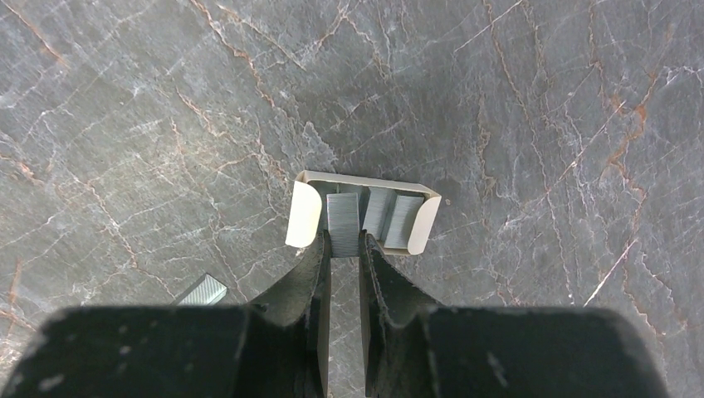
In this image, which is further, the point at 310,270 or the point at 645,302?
the point at 645,302

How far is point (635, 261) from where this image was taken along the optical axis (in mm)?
218

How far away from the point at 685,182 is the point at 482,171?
0.128 m

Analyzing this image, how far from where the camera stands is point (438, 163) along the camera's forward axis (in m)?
0.164

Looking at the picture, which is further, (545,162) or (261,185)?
(545,162)

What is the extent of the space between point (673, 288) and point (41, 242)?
1.162 ft

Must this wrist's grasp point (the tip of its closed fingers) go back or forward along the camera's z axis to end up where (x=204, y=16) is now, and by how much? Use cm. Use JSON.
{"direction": "back", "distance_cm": 2.6}

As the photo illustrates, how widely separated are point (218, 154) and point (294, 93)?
39 millimetres

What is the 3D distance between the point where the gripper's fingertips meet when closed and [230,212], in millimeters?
51

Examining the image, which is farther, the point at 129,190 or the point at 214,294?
the point at 214,294

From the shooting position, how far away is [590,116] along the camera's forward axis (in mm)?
170

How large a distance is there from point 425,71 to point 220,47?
0.261 ft

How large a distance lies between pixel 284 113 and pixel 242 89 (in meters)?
0.018

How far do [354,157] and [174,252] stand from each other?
8.9cm

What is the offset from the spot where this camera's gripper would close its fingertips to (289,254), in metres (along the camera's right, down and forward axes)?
(-0.027, 0.008, 0.018)

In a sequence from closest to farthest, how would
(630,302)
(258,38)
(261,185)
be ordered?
(258,38) < (261,185) < (630,302)

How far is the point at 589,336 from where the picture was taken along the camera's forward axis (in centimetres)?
3.2

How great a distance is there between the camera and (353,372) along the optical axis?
208 mm

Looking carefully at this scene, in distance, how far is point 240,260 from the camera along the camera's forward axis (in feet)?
0.537

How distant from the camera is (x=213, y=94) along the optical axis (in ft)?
0.439

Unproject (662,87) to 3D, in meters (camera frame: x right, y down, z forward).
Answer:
(0.151, -0.055, 0.172)

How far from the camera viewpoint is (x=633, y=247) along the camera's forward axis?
0.213m

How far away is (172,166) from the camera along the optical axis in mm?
141

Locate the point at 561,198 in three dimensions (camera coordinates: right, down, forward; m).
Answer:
(0.111, -0.001, 0.187)

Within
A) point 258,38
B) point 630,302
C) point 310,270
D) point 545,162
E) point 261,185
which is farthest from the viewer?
point 630,302

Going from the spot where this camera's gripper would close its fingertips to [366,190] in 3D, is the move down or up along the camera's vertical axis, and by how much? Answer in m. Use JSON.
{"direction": "up", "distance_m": 0.021}

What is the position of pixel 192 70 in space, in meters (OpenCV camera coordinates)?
(-0.057, -0.047, 0.129)
